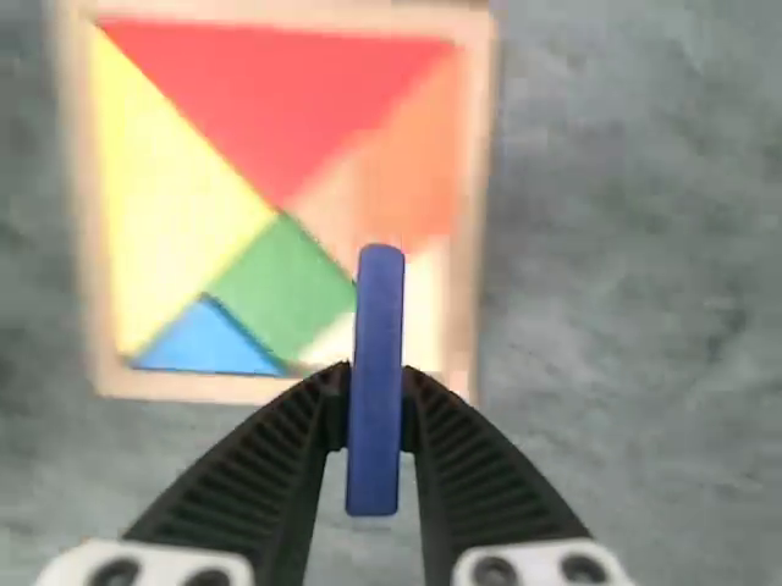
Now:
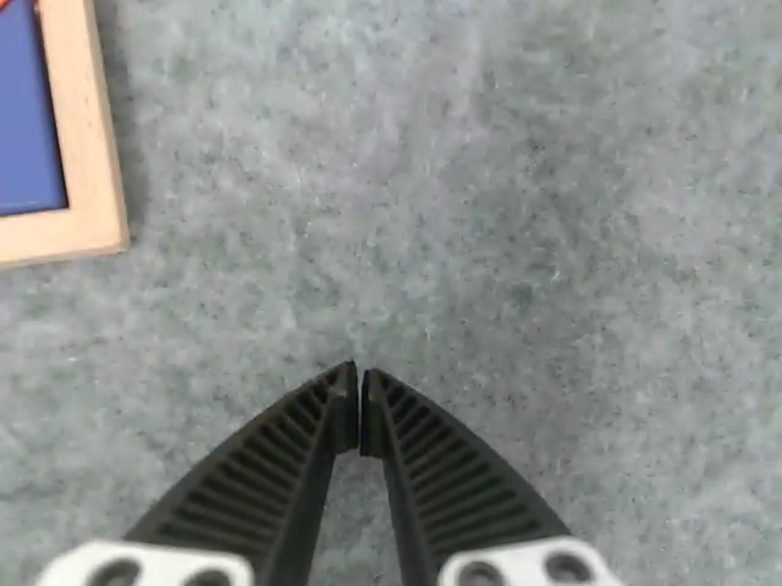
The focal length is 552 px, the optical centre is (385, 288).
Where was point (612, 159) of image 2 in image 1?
out of view
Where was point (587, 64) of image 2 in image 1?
out of view
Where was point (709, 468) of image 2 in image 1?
out of view
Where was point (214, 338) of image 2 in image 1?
hidden
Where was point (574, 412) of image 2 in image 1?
[741, 558]
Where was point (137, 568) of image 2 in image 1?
on the gripper
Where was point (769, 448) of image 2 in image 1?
out of view
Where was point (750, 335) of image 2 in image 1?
out of view
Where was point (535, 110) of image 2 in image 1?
out of view
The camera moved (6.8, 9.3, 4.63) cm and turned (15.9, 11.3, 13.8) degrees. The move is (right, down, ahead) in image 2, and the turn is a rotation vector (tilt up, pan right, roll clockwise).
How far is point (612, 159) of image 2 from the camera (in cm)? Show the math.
In image 1: out of view, so can't triangulate
Estimated depth ≈ 16.3 cm
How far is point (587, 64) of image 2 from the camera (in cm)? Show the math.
In image 1: out of view, so can't triangulate
Estimated depth ≈ 16.5 cm
